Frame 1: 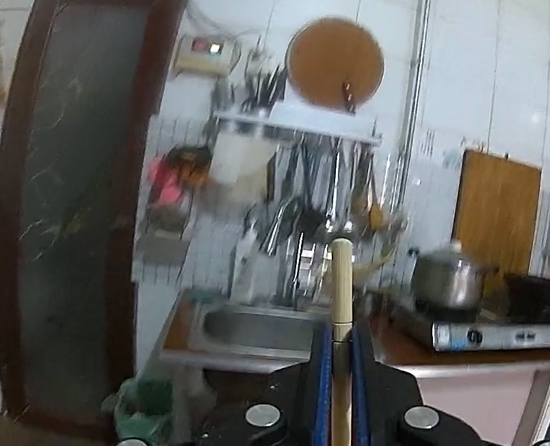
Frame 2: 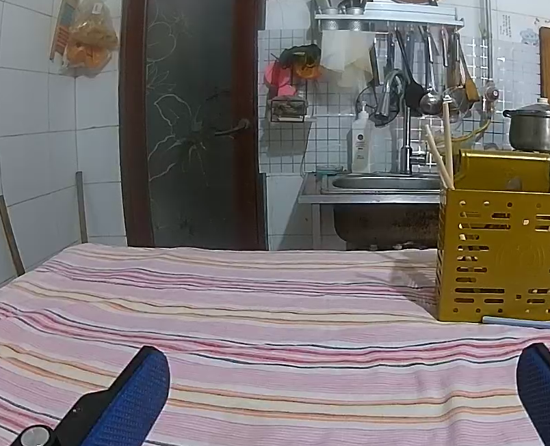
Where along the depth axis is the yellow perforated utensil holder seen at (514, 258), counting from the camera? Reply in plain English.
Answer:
Relative to the camera, the yellow perforated utensil holder seen at (514, 258) sits at a depth of 35 centimeters.
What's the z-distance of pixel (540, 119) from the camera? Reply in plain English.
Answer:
Looking through the camera, pixel (540, 119) is about 119 centimeters away.
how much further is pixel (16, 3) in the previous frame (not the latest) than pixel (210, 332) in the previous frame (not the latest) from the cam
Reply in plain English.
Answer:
The extra depth of pixel (16, 3) in the previous frame (not the latest) over pixel (210, 332) in the previous frame (not the latest) is 21 centimeters.
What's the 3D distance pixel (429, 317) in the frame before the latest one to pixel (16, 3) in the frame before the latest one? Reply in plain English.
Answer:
The straight-line distance between pixel (429, 317) in the frame before the latest one and pixel (16, 3) in the frame before the latest one is 197 centimeters.
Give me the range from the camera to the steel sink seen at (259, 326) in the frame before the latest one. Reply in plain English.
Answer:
Measured from the camera, the steel sink seen at (259, 326) in the frame before the latest one is 123 centimeters away.
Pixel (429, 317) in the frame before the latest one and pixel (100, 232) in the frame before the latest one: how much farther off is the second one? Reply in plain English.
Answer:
How much farther pixel (100, 232) in the frame before the latest one is than pixel (429, 317) in the frame before the latest one from the camera: 30 centimeters.
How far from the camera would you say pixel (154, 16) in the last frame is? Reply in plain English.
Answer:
In camera coordinates, pixel (154, 16) in the last frame has a depth of 166 centimeters.
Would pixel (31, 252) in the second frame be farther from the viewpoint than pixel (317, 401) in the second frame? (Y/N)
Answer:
Y.
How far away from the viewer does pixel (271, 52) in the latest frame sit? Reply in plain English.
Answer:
From the look of it, pixel (271, 52) in the latest frame is 162 centimeters from the camera.
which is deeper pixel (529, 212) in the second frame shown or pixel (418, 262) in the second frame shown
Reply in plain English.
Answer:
Between pixel (529, 212) in the second frame shown and pixel (418, 262) in the second frame shown, the more distant from the lens is pixel (418, 262) in the second frame shown.
